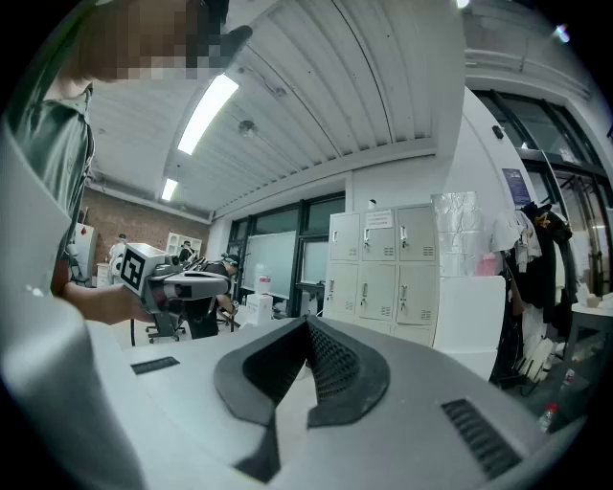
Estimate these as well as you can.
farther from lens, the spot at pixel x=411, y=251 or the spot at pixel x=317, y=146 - The spot at pixel x=317, y=146.
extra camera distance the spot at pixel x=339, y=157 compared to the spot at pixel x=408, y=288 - 1.02 meters.
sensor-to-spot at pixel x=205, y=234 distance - 4.06 meters.
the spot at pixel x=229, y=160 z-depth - 1.98 meters.
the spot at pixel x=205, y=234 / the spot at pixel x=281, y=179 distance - 3.27 meters.
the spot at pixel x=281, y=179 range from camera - 2.54 meters.
